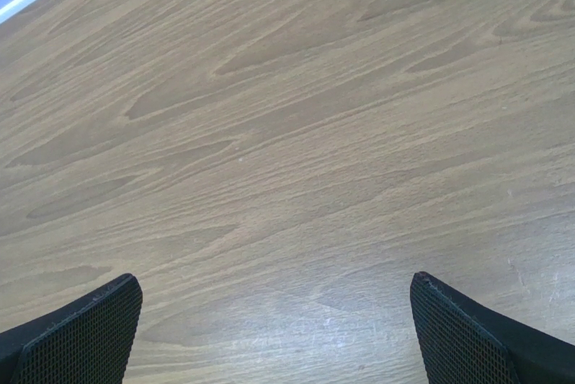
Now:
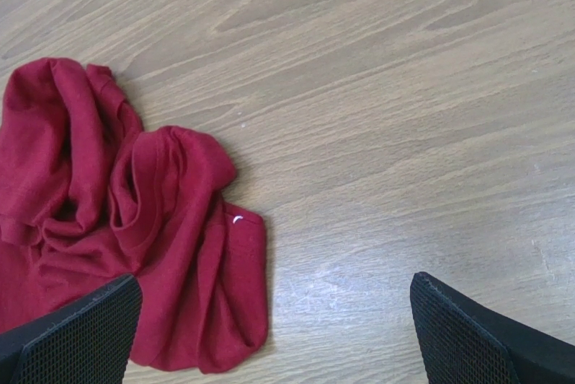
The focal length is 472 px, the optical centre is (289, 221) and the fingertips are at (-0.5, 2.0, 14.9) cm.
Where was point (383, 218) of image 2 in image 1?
[372, 242]
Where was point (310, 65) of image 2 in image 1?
[303, 104]
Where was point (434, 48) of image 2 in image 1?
[414, 88]
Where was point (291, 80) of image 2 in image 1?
[285, 118]
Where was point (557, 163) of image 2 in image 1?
[527, 189]
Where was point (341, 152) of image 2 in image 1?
[332, 183]
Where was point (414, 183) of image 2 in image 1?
[400, 210]
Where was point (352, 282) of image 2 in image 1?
[344, 303]
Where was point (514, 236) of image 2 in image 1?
[492, 256]
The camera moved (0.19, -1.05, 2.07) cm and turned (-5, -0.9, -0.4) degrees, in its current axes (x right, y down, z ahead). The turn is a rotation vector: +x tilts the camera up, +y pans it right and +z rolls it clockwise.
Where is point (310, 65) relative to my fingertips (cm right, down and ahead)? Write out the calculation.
Same point in image 1: (303, 104)
Lens distortion: small
With the camera's turn undone = (303, 104) rotated by (5, 0.9, 0.4) degrees = (312, 59)
Disparity in y = 59 - 65 = -6 px, too small to triangulate
Estimated depth: about 32.9 cm
Right of the camera = (x - centre x) * depth / focal length = (310 - 289) * 32.9 / 472 = 1.5 cm
Down from the camera = (y - centre y) * depth / focal length = (65 - 221) * 32.9 / 472 = -10.9 cm
Offset = (right, down, depth) - fingertips = (1.5, -10.9, 32.9) - (-0.5, 2.0, 14.9) = (2.0, -12.9, 18.0) cm
If I closed now, would that point be between the fingertips? no
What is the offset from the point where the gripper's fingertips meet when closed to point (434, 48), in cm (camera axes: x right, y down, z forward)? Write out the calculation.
Same point in image 1: (414, 88)
Lens distortion: small
With the camera's turn undone = (414, 88) rotated by (5, 0.9, 0.4) degrees = (427, 43)
Disparity in x = 427 - 434 = -7 px, too small to triangulate
Estimated depth: about 28.6 cm
Right of the camera = (x - centre x) * depth / focal length = (434 - 289) * 28.6 / 472 = 8.8 cm
Down from the camera = (y - centre y) * depth / focal length = (48 - 221) * 28.6 / 472 = -10.5 cm
Offset = (right, down, depth) - fingertips = (8.8, -10.5, 28.6) - (-0.5, 2.0, 14.9) = (9.3, -12.5, 13.7) cm
If I closed now, would that point be between the fingertips? no
